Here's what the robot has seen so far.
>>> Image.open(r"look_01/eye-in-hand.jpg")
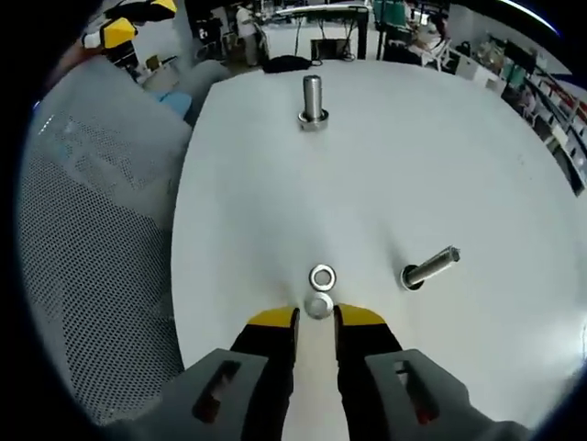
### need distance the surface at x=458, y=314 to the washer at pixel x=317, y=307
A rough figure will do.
12 cm

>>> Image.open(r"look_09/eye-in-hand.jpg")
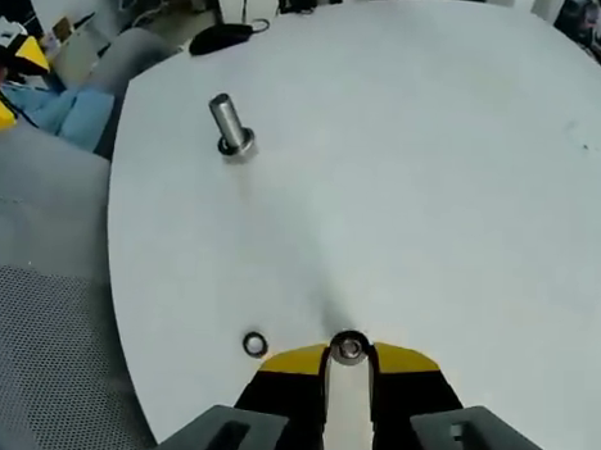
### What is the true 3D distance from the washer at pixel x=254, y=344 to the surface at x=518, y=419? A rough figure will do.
22 cm

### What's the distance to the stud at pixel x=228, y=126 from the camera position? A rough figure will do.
21 cm

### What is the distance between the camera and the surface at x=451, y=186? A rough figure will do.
21 cm

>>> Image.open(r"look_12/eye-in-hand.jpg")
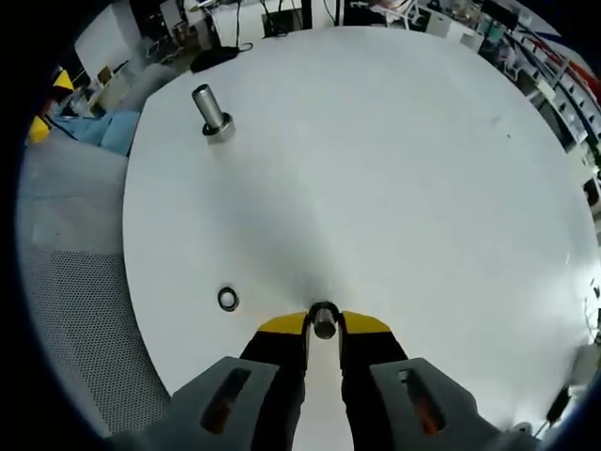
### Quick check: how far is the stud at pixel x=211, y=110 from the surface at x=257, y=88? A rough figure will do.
11 cm

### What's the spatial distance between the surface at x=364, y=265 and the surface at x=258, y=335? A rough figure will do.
9 cm

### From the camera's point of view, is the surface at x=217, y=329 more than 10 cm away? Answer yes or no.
Yes

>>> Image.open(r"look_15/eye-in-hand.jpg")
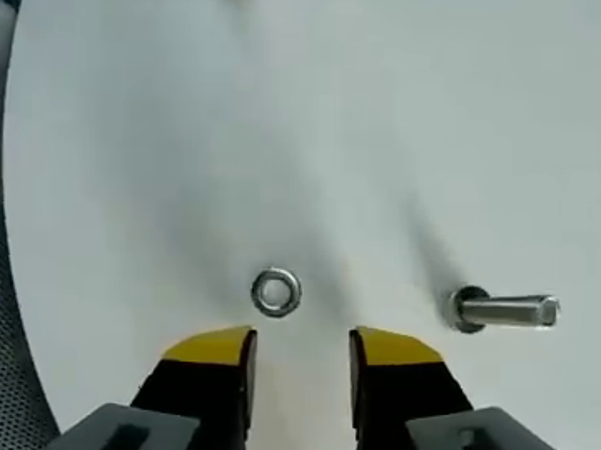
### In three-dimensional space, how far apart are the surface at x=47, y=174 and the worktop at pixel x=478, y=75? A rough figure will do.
23 cm

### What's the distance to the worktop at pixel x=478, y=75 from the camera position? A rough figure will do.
15 cm

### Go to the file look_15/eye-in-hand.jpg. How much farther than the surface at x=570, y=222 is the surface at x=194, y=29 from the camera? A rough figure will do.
2 cm

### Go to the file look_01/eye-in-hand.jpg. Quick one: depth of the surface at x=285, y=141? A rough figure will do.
20 cm

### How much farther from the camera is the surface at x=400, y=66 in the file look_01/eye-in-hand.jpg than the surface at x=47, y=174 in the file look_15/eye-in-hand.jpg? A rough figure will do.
23 cm

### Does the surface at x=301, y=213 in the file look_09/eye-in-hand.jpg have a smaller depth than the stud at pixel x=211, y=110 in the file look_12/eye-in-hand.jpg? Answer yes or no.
No

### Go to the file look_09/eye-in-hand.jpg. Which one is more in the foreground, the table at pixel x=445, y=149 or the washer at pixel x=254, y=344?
The washer

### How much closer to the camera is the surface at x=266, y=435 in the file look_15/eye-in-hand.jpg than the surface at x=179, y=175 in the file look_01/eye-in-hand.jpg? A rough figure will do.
9 cm

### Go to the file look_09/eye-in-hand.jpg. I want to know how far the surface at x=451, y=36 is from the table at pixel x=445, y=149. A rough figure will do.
29 cm

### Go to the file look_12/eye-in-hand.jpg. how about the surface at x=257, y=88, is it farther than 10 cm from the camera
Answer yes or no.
Yes

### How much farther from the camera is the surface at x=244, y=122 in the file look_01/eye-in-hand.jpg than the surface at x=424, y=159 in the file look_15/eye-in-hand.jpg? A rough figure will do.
9 cm

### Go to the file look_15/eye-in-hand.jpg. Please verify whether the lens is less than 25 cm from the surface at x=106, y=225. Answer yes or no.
Yes

